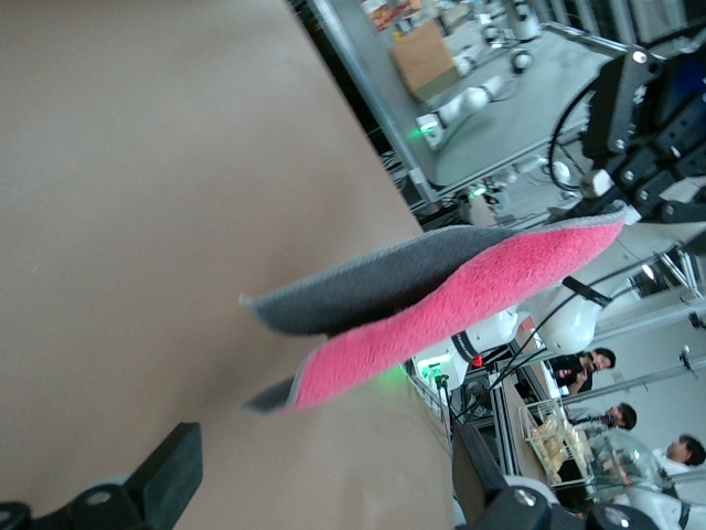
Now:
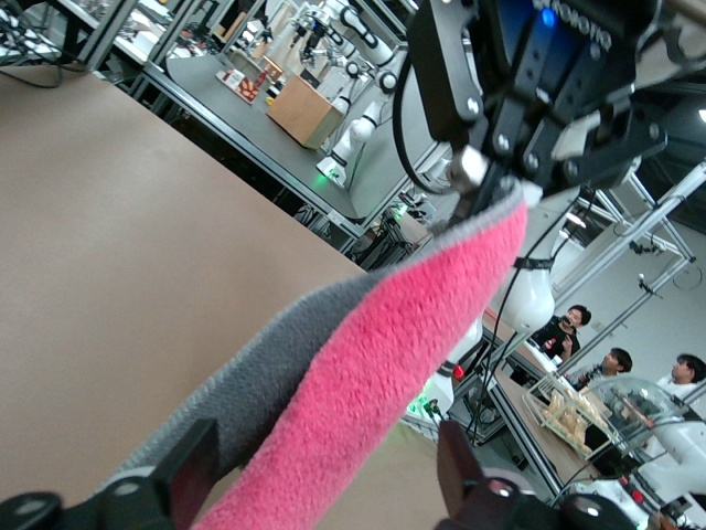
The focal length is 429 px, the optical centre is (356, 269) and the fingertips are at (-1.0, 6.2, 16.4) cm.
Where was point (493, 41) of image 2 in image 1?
[658, 100]
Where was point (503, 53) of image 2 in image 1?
[661, 112]
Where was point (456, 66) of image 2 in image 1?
[621, 113]
